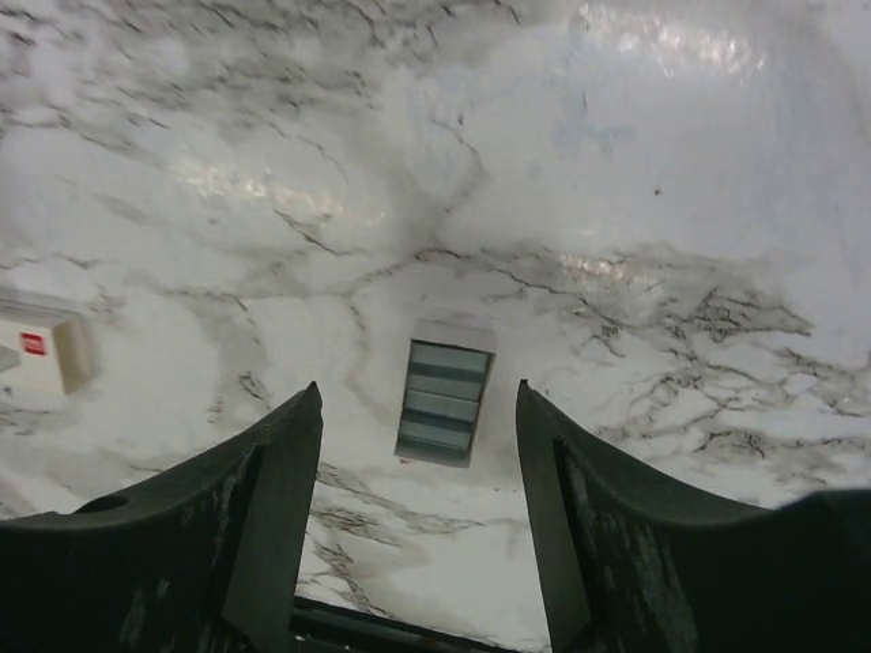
If the gripper moves 0.08 meters in the direction it points, is it still short of the small white staple box at pixel (44,353), or not? Yes or no?

no

How far left/right must the TCP travel to sit in line with the small white staple box at pixel (44,353)?

Estimate: 0.14 meters left.

